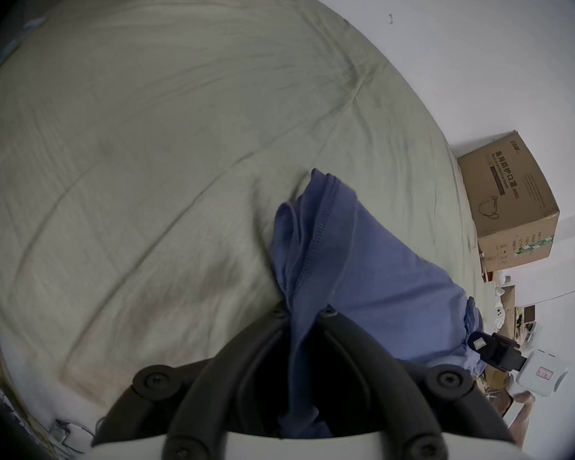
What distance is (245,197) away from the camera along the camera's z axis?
4.51 inches

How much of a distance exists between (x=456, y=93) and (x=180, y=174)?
1.225m

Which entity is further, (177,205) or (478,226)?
(478,226)

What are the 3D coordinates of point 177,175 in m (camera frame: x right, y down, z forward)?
(-0.059, -0.028, 0.095)

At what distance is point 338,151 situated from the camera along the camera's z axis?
175 mm

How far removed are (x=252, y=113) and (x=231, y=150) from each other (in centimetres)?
4.0

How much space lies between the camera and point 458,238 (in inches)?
15.05

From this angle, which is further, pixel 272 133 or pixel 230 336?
pixel 272 133

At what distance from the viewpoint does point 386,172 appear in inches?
8.75

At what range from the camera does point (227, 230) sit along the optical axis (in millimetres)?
104

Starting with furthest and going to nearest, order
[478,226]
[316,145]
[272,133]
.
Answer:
[478,226] > [316,145] > [272,133]

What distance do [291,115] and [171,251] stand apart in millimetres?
138

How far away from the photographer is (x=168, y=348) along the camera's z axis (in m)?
0.073

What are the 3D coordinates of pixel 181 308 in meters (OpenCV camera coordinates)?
(-0.050, 0.037, 0.083)

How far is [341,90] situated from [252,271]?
0.253 metres

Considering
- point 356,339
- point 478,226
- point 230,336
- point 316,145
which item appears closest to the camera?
point 356,339

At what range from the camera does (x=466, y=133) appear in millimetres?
754

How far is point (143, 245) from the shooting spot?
8.0cm

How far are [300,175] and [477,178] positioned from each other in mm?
1234

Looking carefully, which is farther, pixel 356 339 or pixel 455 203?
pixel 455 203

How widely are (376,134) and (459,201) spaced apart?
1.803 ft

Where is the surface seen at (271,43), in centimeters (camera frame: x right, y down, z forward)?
(-2.4, -22.0, 16.9)

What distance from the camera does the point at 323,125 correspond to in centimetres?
17.3
